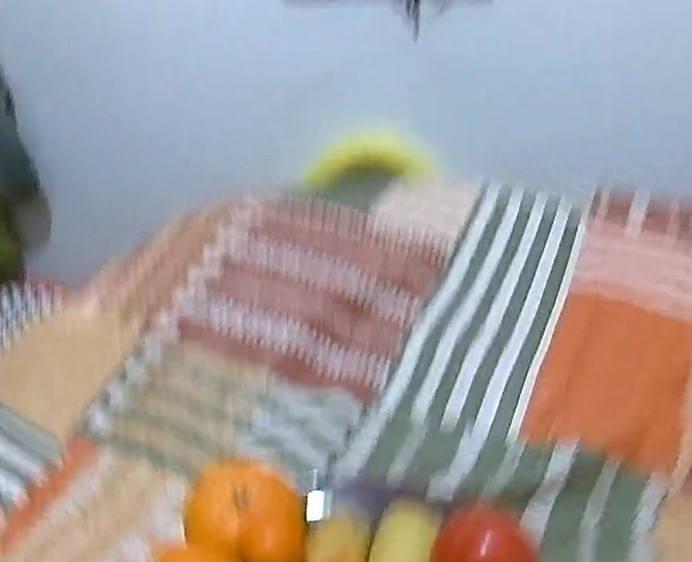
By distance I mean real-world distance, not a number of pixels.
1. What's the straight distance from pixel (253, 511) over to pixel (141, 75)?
1.30 meters
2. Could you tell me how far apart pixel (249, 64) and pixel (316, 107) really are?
0.17 meters
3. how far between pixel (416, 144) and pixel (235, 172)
0.41 meters
